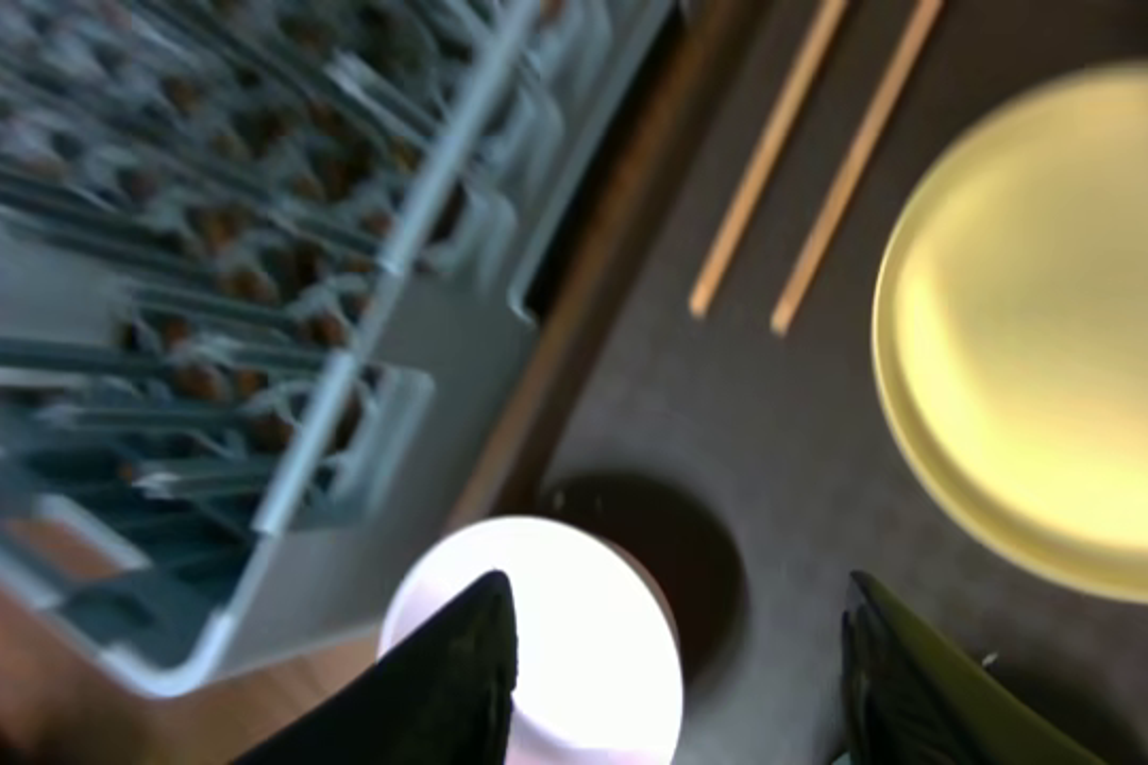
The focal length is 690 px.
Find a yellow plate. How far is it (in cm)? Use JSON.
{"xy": [1117, 294], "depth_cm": 25.3}
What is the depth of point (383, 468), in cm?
26.0
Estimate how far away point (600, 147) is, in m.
0.298
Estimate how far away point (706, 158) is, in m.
0.298
